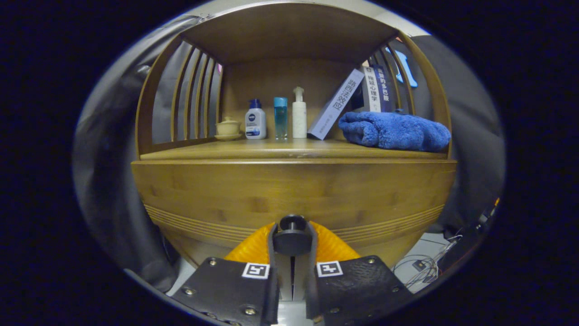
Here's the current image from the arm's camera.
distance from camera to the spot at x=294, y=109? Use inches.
I'd say 16.6 inches.

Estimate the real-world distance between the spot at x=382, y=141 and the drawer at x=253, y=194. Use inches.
approx 6.7 inches

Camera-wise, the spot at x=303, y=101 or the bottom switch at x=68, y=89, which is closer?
I don't see the bottom switch anywhere in the frame.

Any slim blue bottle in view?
yes

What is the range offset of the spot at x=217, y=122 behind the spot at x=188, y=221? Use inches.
My estimate is 11.4 inches.

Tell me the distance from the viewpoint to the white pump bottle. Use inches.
Its depth is about 16.6 inches.

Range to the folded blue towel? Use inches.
Roughly 5.9 inches from the viewpoint.

